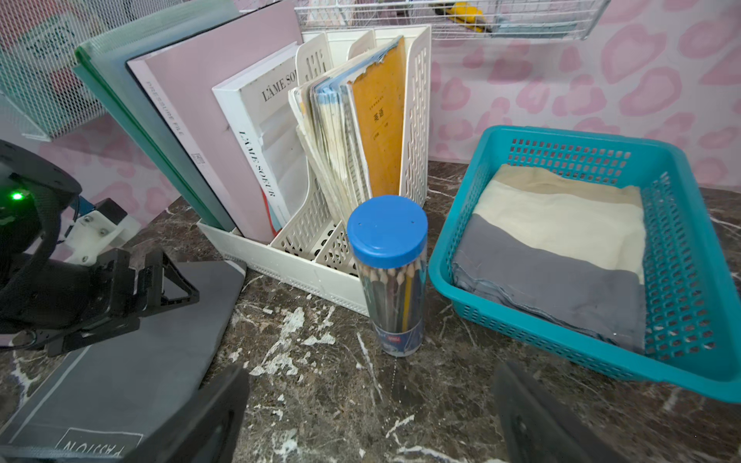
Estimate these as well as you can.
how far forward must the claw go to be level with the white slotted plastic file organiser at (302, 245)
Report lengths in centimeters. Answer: The white slotted plastic file organiser at (302, 245): 32.7 centimeters.
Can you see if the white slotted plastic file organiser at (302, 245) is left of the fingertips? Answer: yes
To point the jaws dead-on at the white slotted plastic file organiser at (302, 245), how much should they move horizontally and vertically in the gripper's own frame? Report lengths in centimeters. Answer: To line the gripper up with the white slotted plastic file organiser at (302, 245) in its own frame, it should move 11.5 centimeters left and 13.0 centimeters down.
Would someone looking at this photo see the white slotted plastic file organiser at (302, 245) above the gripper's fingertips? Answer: Yes.
